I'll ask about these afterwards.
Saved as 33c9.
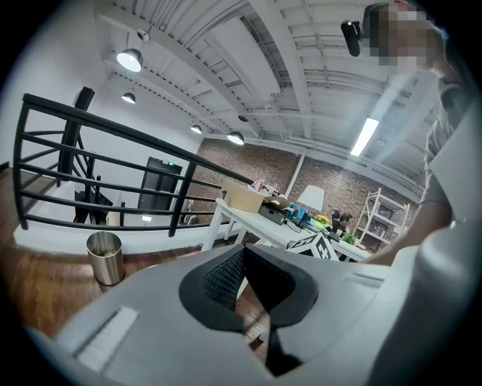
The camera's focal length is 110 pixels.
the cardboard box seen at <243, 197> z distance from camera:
70cm
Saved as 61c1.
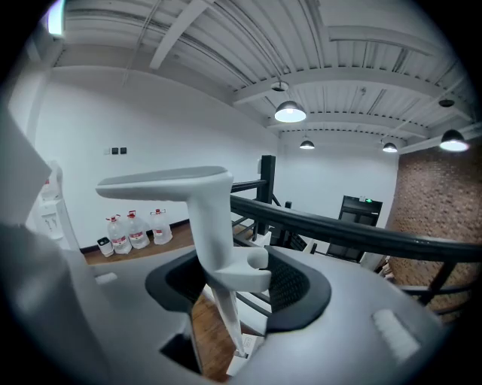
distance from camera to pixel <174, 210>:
194cm
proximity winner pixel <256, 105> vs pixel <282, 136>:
pixel <256, 105>
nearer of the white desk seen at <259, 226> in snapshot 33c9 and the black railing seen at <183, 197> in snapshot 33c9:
the white desk
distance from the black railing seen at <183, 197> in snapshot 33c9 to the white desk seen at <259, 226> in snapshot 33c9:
80cm
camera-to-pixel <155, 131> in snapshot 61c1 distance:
141cm
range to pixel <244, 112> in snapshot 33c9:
313cm
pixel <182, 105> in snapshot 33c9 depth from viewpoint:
420cm
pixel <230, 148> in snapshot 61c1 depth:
271cm
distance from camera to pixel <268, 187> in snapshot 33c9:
174cm
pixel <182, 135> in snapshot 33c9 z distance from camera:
533cm
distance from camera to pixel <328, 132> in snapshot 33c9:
244cm
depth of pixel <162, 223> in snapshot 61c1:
147cm
